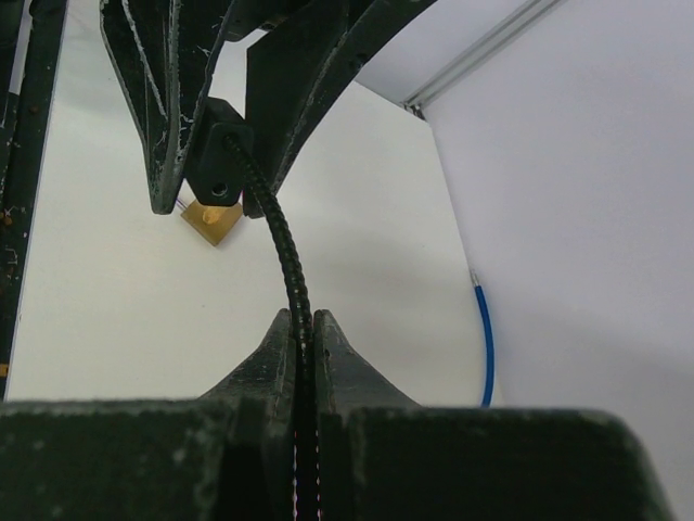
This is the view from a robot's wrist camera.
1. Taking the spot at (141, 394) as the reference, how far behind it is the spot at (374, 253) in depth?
My estimate is 30.8 centimetres.
